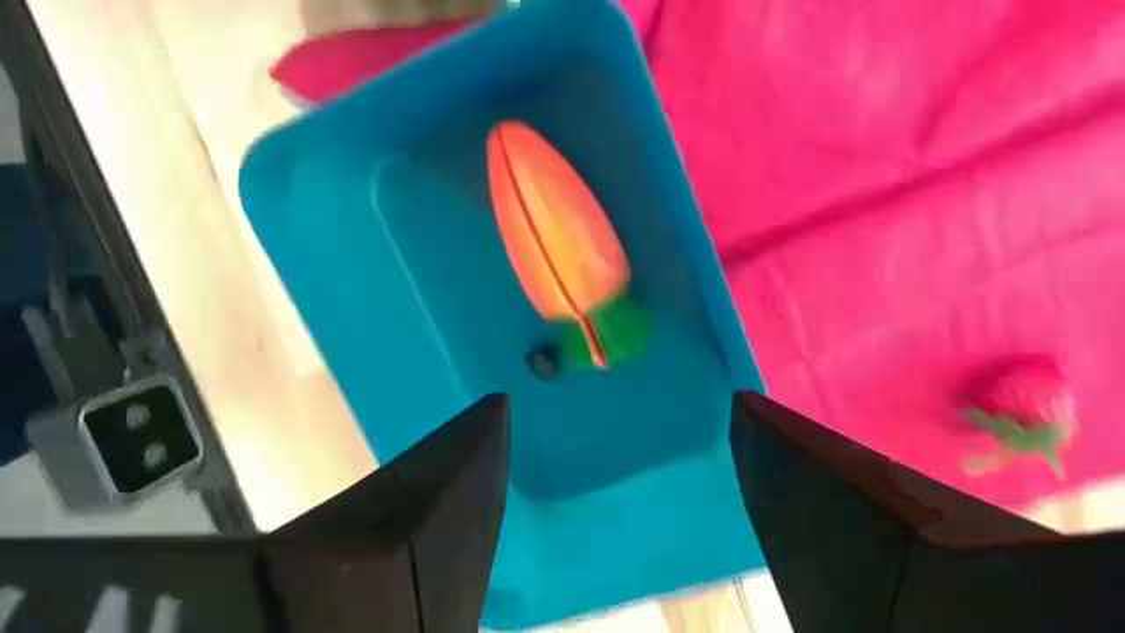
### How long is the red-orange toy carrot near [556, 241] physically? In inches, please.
3.7 inches

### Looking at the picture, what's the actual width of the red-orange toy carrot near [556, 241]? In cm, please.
3.7 centimetres

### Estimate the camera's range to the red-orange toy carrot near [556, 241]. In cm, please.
19.3 centimetres

